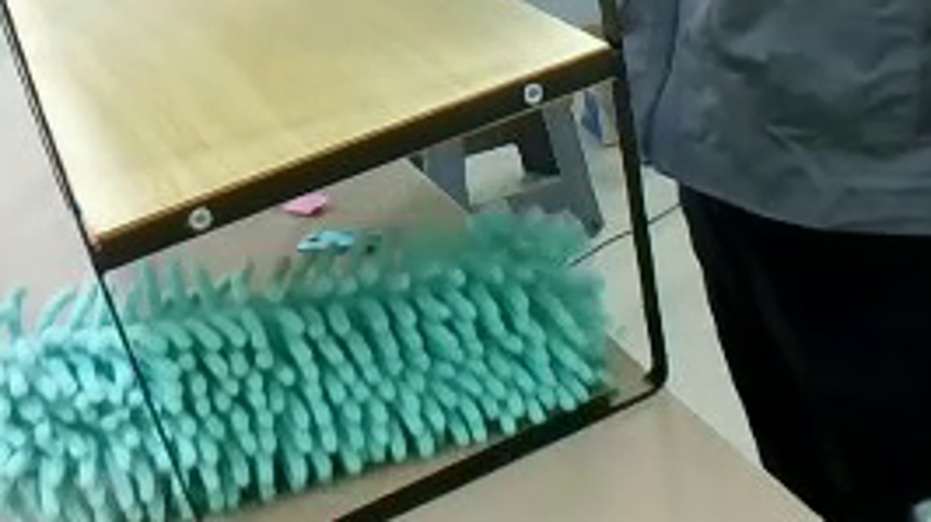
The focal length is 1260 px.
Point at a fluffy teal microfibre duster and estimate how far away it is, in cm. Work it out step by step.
Pixel: (299, 376)
Opposite edges: (261, 277), (296, 488)
Size in pixels = sqrt((296 - 261)^2 + (488 - 277)^2) = 214 px
Real size ≈ 9.2 cm
Depth = focal length * real size / size in pixels = 1260 * 9.2 / 214 = 54.2 cm
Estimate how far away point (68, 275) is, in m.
0.724
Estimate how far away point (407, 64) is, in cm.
48.5
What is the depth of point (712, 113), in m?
0.692
